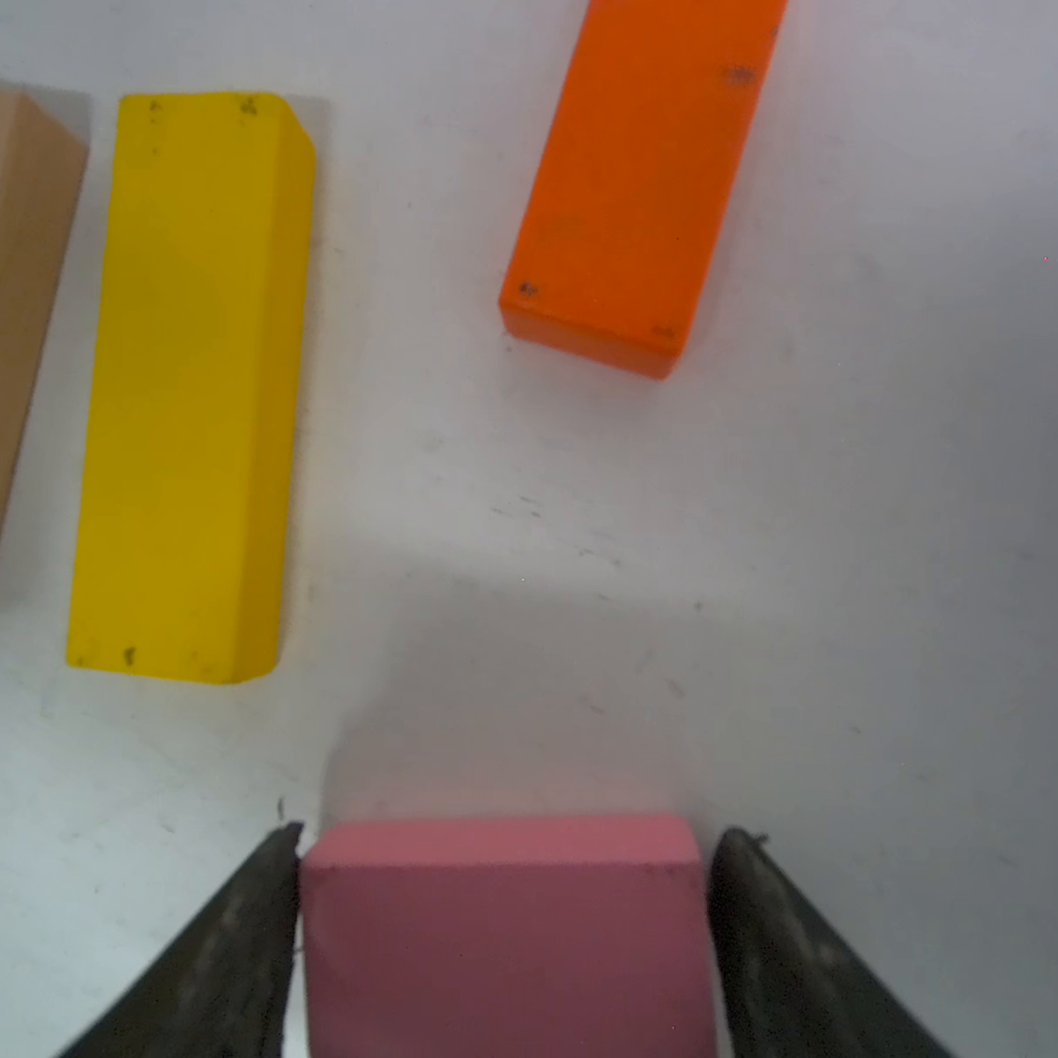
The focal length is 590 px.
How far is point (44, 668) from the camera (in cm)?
10.3
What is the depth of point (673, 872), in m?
0.079
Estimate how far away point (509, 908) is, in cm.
8.0
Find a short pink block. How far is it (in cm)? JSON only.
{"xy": [497, 938], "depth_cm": 8.0}
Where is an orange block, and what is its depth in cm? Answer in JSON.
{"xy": [667, 60], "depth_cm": 8.5}
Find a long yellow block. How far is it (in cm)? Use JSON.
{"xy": [209, 222], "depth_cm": 9.3}
